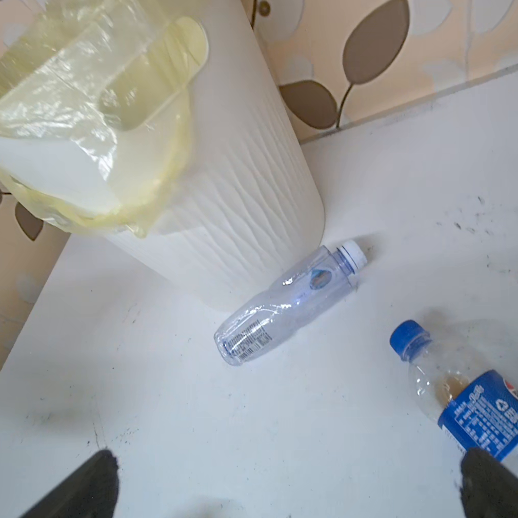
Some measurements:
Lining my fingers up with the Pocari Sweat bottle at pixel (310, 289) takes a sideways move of 23 mm right.
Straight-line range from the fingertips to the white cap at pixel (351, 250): 285 mm.
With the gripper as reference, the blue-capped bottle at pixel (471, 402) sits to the right.
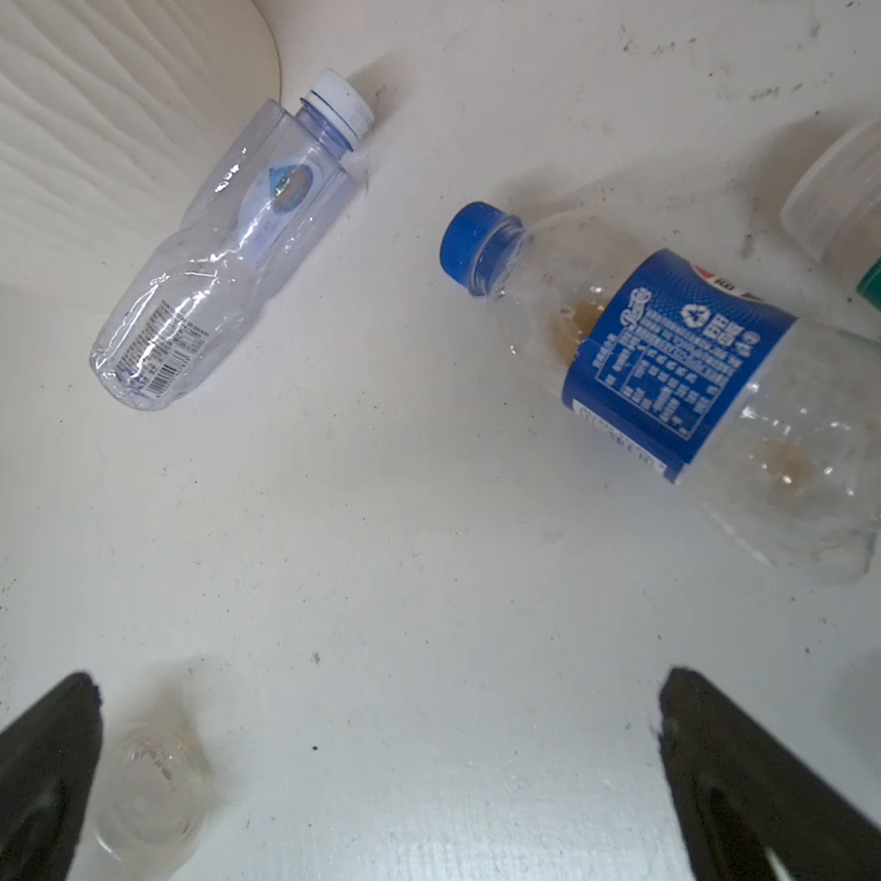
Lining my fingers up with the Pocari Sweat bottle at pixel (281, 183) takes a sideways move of 45 mm left.
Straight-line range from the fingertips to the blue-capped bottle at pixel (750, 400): 120 mm.
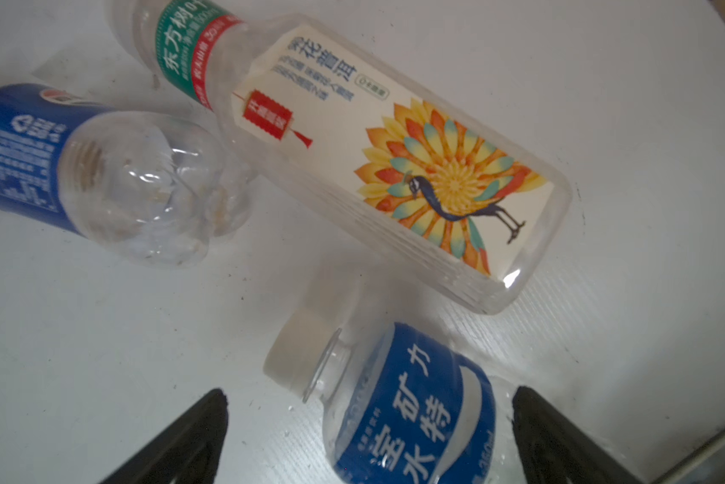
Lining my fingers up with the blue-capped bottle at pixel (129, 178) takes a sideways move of 96 mm left.
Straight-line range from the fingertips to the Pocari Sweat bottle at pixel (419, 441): 24 mm.
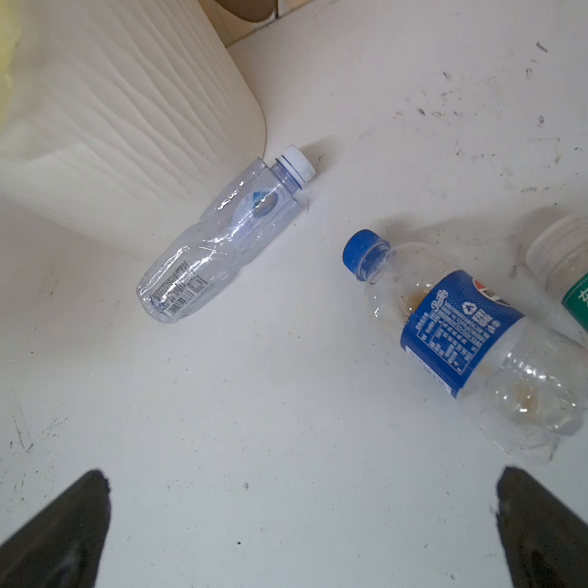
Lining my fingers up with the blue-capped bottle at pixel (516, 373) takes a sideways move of 102 mm right.
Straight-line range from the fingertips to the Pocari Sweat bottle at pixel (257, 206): 248 mm.
